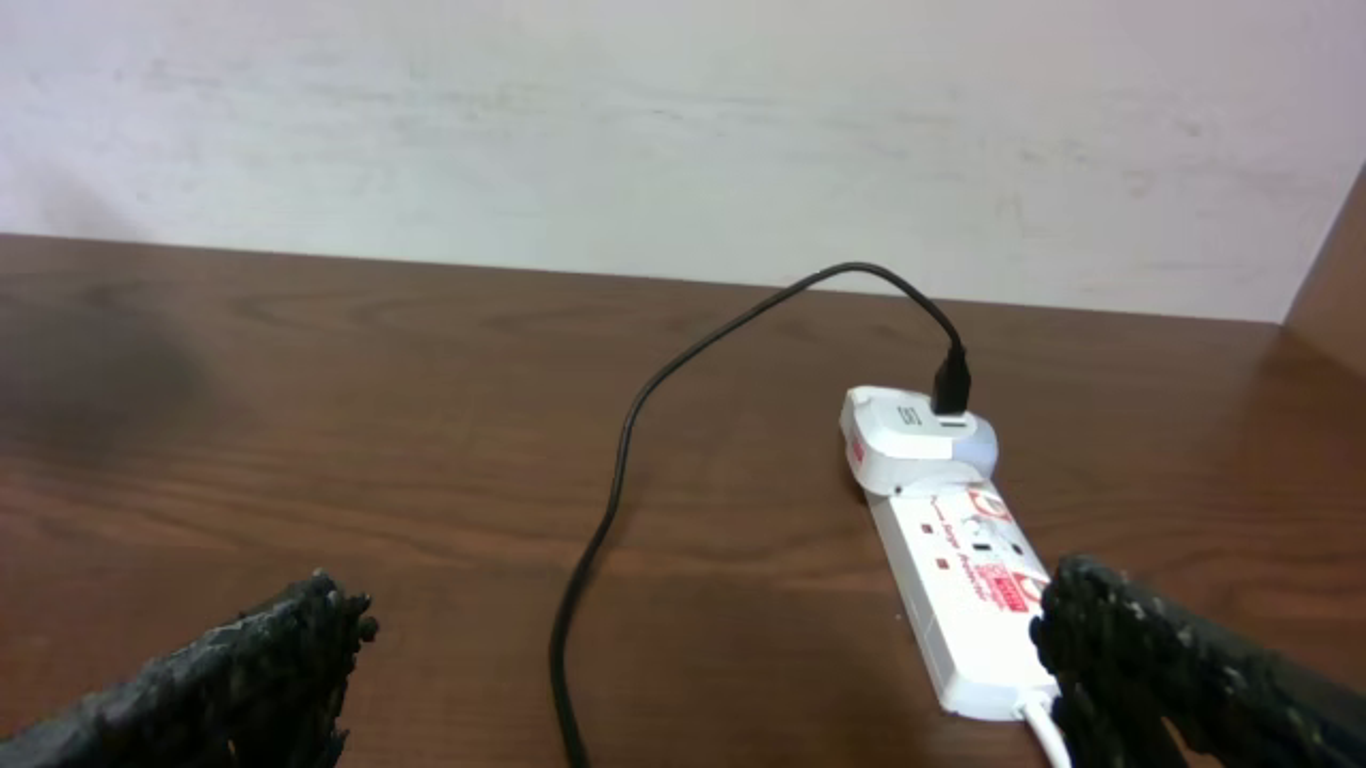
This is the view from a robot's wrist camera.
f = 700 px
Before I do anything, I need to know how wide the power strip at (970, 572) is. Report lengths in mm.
Just about 64 millimeters.
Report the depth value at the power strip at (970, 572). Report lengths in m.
0.296 meters or so.
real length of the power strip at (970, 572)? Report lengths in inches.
6.1 inches, roughly.
